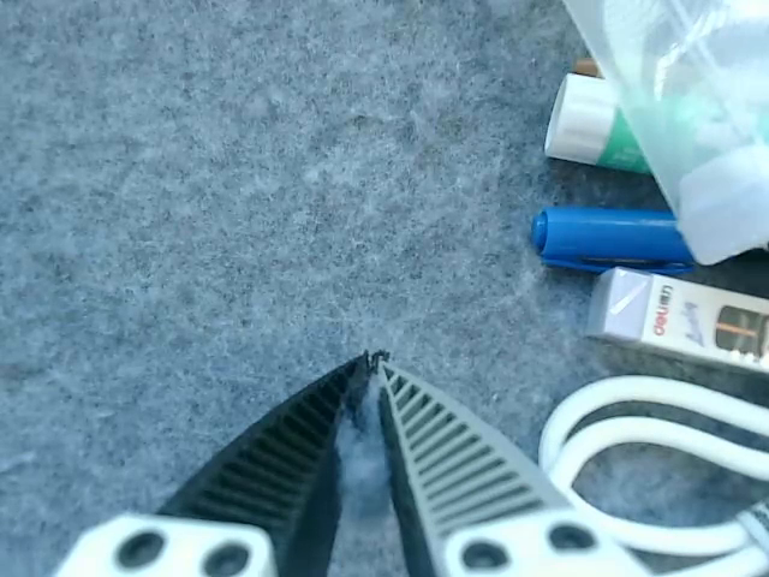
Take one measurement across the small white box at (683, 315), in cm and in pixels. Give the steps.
True span ~ 1.6 cm
Edges: (675, 353), (691, 283)
Span in pixels = sqrt((691 - 675)**2 + (353 - 283)**2) = 72 px
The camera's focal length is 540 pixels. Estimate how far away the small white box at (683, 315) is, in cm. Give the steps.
Distance from the camera = focal length * true span / span in pixels = 540 * 1.6 / 72 = 12.0 cm
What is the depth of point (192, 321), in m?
0.138
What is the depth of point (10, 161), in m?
0.146
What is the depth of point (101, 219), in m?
0.142
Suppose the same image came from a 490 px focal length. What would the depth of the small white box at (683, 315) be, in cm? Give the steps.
Distance from the camera = focal length * true span / span in pixels = 490 * 1.6 / 72 = 10.9 cm
